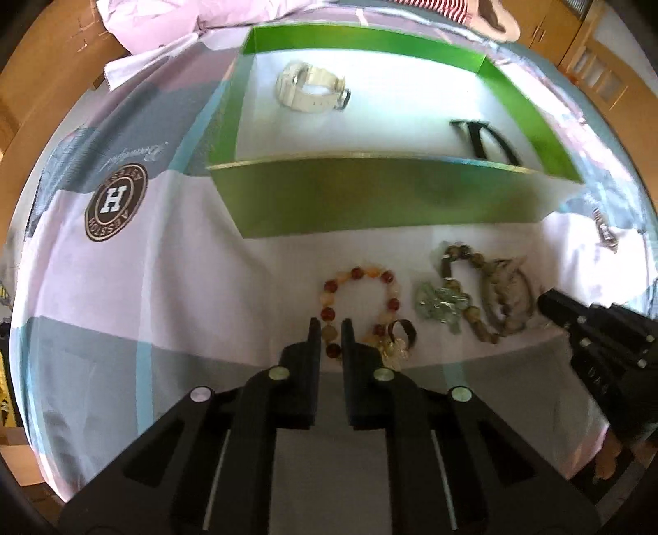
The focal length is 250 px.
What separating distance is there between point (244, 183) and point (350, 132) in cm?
13.4

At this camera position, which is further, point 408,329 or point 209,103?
point 209,103

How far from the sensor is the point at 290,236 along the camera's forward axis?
16.2 centimetres

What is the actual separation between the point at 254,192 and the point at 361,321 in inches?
3.70

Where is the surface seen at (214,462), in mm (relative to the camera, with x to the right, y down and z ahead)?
(-34, 60, 52)

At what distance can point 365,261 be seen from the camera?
160 mm

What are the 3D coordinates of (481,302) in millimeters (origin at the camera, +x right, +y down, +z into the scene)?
(110, 29, 156)

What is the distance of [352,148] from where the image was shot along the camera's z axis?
0.19m

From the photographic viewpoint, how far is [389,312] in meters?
0.15

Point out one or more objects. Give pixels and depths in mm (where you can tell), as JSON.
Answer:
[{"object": "pale green crystal charm", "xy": [442, 305], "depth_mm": 145}, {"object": "bed sheet", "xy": [173, 264], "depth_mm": 148}, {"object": "white watch", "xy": [309, 87]}, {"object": "red-and-amber bead bracelet", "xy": [358, 274]}]

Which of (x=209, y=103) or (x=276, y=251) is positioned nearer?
(x=276, y=251)

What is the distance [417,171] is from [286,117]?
14.9 centimetres

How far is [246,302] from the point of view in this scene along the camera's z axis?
14.6 cm

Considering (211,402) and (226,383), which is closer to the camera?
(211,402)

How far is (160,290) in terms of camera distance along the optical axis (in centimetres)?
14.1

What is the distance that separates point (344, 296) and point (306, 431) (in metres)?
0.09

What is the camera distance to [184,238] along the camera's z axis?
155 mm

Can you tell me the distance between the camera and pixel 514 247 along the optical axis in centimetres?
17.5
